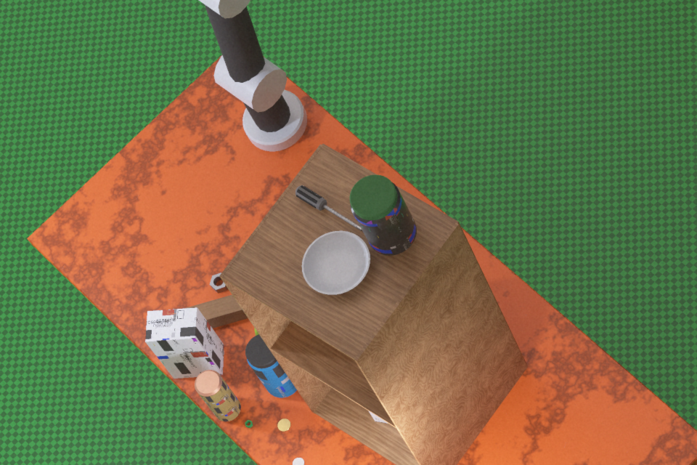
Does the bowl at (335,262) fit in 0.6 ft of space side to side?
yes
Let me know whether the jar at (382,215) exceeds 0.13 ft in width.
yes
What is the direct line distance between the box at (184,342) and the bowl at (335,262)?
2.0 ft
